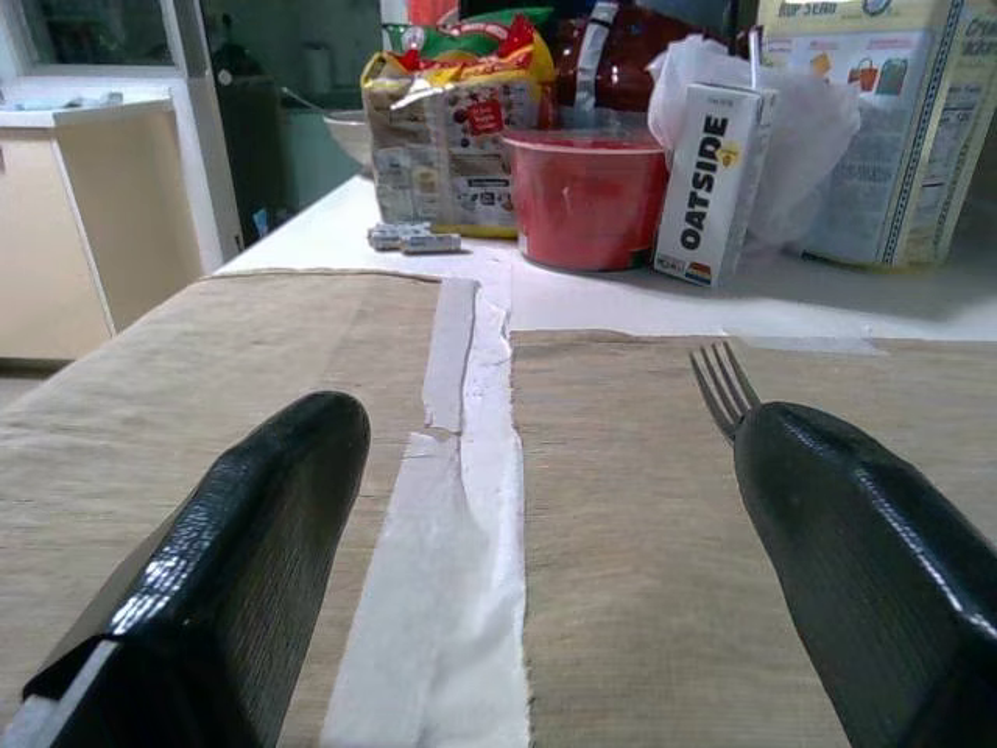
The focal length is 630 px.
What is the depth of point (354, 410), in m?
0.098
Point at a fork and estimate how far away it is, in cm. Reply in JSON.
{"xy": [888, 575], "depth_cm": 6.6}
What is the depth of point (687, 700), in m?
0.145
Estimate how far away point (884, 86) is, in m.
0.389
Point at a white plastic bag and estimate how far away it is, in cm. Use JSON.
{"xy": [815, 125], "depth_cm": 38.6}
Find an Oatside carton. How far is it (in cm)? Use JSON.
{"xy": [722, 148], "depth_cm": 37.1}
